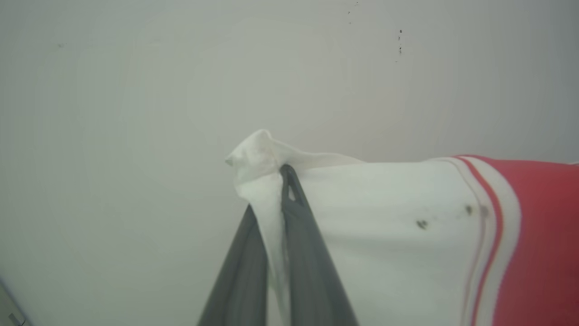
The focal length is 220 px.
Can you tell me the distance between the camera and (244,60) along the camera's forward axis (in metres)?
0.45
